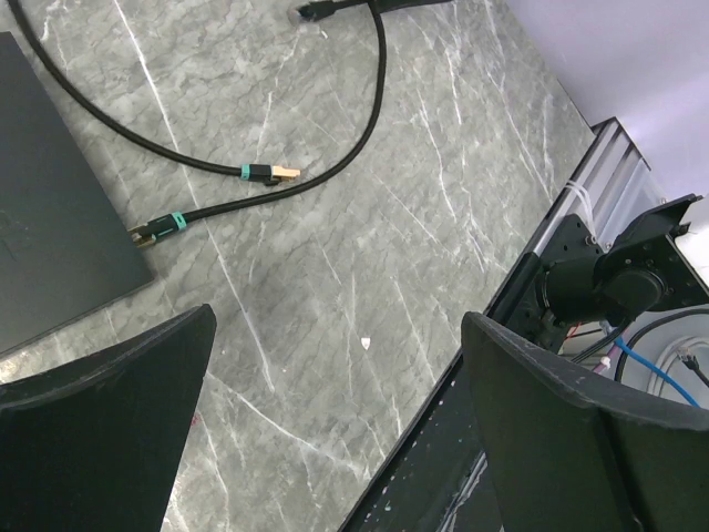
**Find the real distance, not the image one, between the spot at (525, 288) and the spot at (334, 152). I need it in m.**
about 0.229 m

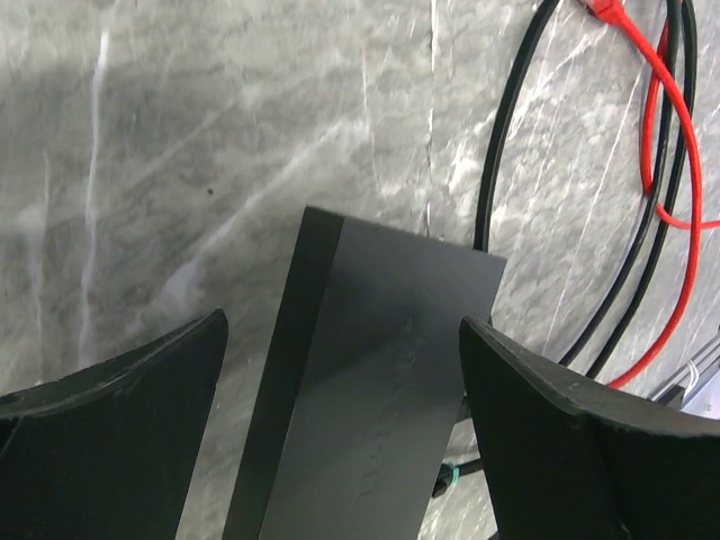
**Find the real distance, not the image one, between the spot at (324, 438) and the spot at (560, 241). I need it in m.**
about 0.203 m

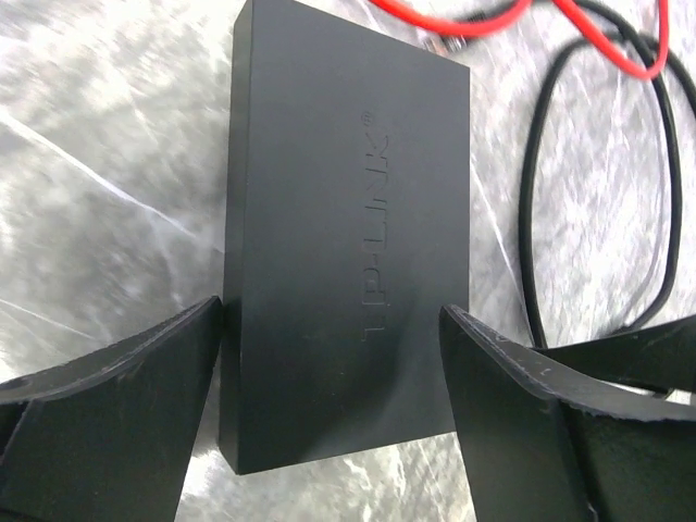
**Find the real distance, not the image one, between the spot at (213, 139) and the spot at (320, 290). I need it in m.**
about 0.069 m

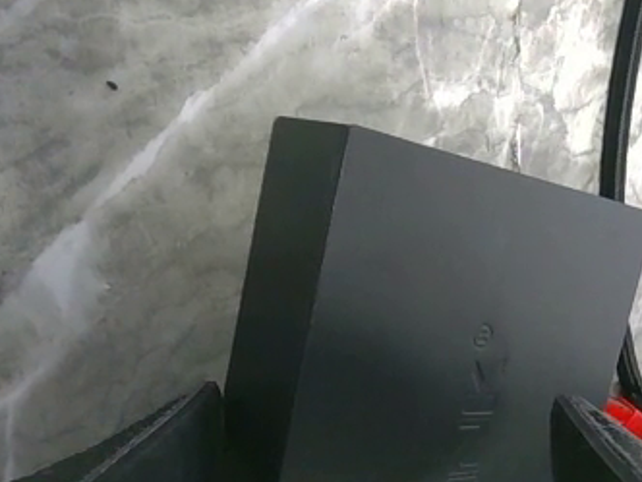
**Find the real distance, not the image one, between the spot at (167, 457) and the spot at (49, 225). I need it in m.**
about 0.044 m

